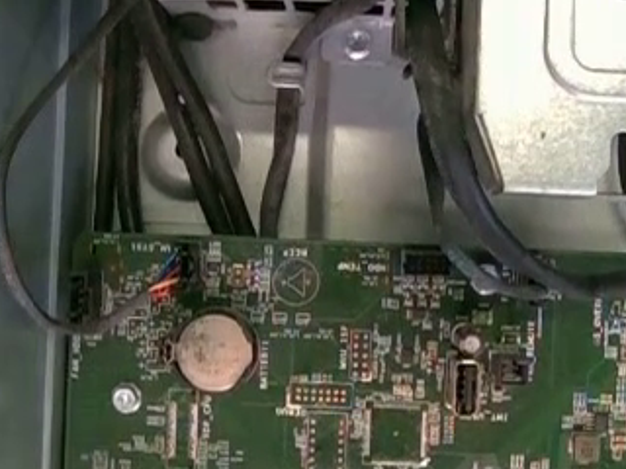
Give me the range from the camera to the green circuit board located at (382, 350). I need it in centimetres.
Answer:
20.7 centimetres.
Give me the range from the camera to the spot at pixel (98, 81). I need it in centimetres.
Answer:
22.5 centimetres.
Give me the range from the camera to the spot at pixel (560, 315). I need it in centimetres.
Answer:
20.5 centimetres.
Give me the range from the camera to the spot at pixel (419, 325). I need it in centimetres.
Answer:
20.7 centimetres.
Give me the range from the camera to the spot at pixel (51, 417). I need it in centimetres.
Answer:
20.7 centimetres.
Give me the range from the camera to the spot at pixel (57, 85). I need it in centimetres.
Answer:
18.4 centimetres.
